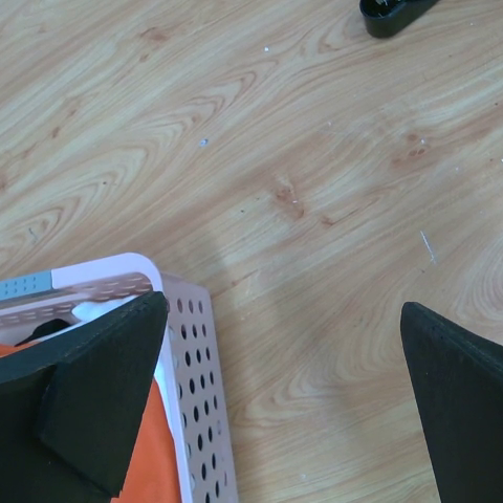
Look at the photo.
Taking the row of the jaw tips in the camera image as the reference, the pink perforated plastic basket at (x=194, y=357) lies below it.
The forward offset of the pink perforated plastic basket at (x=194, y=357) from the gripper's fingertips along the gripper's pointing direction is 23mm.
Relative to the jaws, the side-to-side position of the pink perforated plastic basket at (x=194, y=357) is 51mm left.
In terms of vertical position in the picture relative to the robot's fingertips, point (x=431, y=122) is further up.
